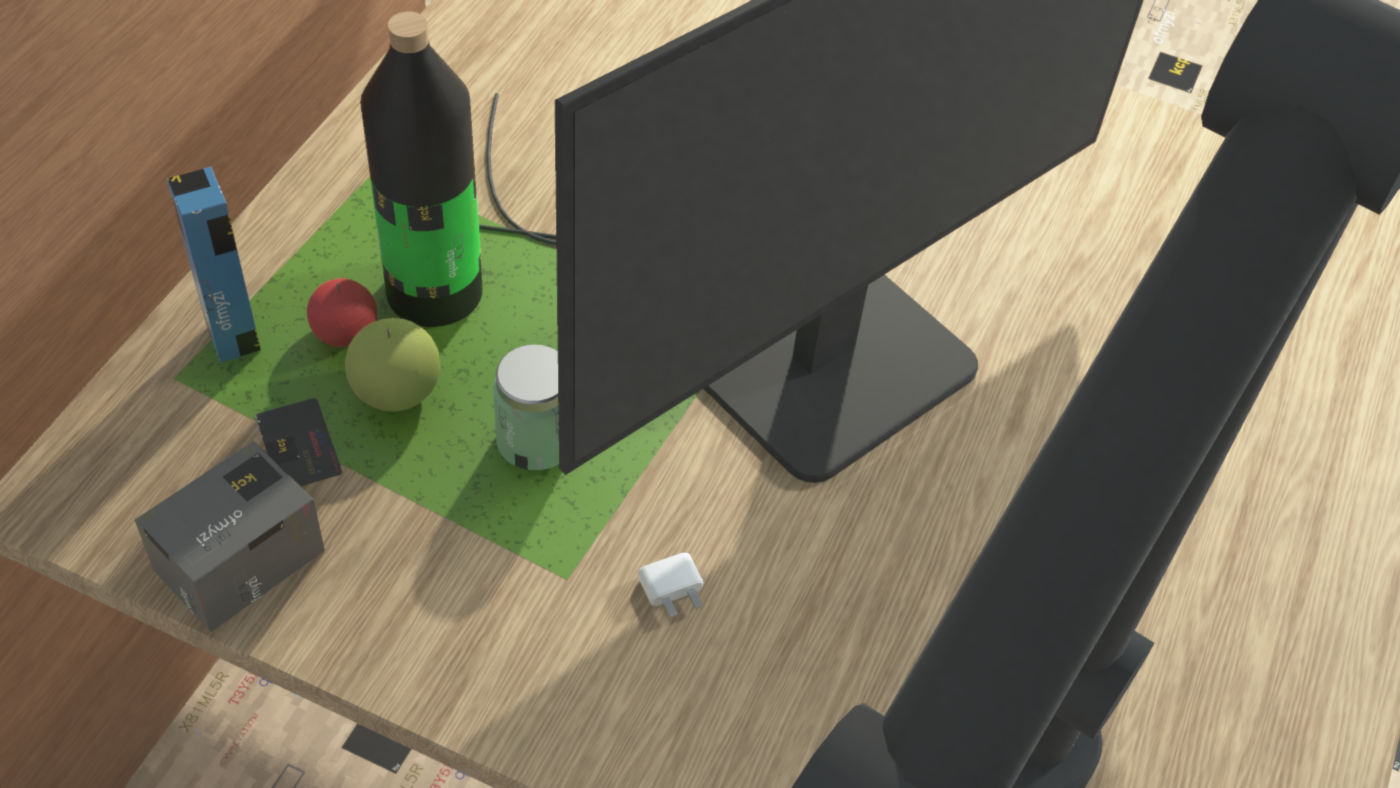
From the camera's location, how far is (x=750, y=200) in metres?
1.199

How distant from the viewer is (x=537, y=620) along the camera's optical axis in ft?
4.366

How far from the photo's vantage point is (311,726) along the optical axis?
2.255m

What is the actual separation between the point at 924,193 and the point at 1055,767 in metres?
0.470

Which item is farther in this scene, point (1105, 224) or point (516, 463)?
point (1105, 224)

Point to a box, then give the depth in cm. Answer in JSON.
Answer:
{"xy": [231, 535], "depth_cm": 127.4}

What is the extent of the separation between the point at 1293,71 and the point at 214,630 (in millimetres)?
930

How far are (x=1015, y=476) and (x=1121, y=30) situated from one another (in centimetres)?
39.2

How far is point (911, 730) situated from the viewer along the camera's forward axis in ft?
2.302

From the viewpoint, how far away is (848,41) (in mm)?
1147

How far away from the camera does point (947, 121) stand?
132.2 centimetres

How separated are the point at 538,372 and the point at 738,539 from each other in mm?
216

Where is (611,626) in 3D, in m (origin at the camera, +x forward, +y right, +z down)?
(1.331, -0.070, 0.185)

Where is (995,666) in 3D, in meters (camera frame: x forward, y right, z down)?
(0.694, 0.123, 0.113)

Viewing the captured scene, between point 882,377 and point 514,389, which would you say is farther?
point 882,377

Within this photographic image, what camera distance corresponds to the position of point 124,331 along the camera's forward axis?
1784mm

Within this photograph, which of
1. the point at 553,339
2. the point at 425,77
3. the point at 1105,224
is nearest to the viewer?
the point at 425,77

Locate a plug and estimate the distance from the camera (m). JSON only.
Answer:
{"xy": [671, 582], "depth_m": 1.340}

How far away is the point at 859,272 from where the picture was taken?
1394mm
